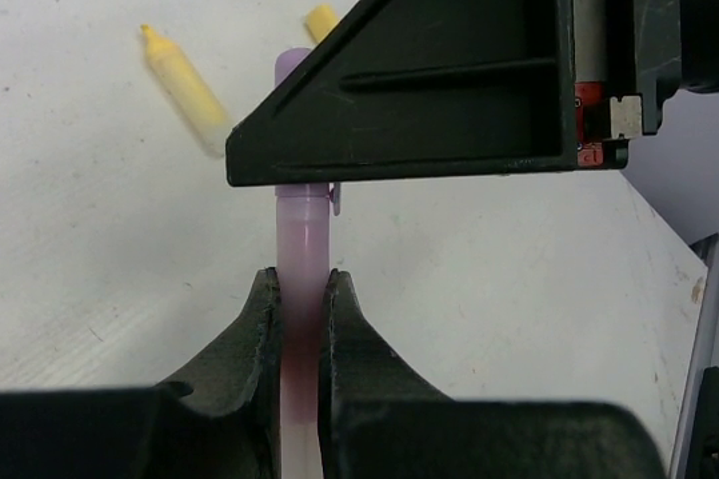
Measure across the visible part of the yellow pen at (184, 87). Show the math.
Actual size ≈ 2.1 cm
Edge pixels: (173, 96), (201, 77)
Size in the image = √((201 - 173)² + (96 - 77)²) = 34 px
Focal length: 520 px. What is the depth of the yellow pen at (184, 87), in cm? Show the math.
Distance from the camera = focal length × actual size / size in the image = 520 × 2.1 / 34 = 32.1 cm
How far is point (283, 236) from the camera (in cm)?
12.9
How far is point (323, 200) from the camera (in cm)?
13.0
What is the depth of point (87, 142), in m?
0.290
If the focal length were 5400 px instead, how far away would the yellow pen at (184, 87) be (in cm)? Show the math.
Distance from the camera = focal length × actual size / size in the image = 5400 × 2.1 / 34 = 333.5 cm
